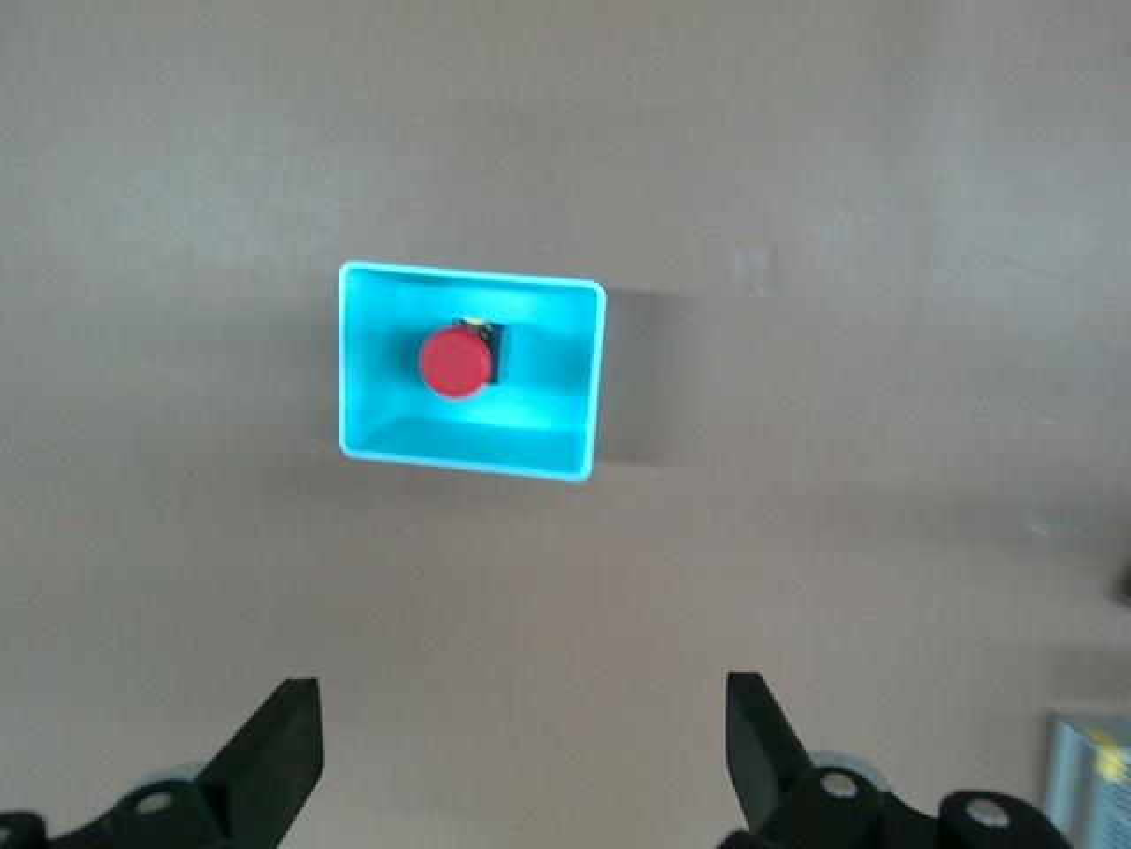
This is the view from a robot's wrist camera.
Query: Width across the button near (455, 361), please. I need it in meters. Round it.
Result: 0.04 m
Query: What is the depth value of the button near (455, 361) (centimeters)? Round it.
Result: 36 cm
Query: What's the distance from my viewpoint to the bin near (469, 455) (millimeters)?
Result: 396 mm
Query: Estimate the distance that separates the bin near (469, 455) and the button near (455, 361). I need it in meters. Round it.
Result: 0.06 m
